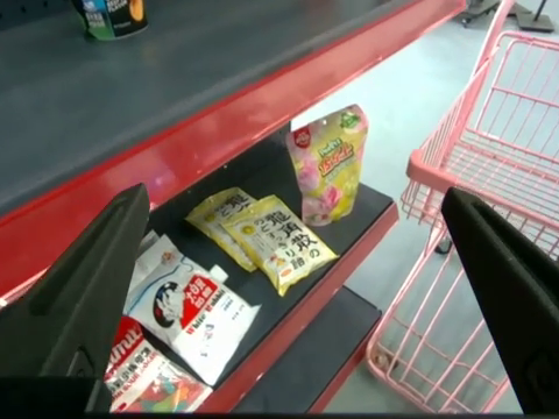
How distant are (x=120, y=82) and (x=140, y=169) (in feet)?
0.329

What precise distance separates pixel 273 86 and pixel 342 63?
3.65 inches

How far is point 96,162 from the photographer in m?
0.224

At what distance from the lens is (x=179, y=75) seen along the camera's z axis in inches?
11.62

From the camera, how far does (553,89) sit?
217.4 centimetres

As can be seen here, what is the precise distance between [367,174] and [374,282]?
0.580m

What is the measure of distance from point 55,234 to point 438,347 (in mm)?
1022

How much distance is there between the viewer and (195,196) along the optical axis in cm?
73.1

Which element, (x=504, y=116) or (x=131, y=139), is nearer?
(x=131, y=139)

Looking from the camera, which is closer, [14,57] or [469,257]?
[469,257]

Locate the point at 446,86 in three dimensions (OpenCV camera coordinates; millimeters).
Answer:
(923, -680, 2158)

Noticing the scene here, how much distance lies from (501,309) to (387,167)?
1.600m

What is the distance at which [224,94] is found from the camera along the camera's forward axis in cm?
27.5

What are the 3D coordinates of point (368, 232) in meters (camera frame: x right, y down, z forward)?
(0.161, 0.043, 0.705)

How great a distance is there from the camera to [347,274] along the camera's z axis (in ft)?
2.213

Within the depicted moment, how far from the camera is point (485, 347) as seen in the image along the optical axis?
3.317 ft

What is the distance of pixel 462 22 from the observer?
2.790 metres

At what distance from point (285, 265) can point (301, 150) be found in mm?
192

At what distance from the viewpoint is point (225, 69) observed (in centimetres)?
29.6

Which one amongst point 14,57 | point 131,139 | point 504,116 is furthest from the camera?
point 504,116

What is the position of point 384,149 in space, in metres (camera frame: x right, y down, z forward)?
(0.465, -0.263, 1.720)

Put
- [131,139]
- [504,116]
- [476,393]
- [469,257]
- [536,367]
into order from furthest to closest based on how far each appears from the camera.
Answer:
[504,116], [476,393], [131,139], [469,257], [536,367]

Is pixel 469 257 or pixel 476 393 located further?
pixel 476 393
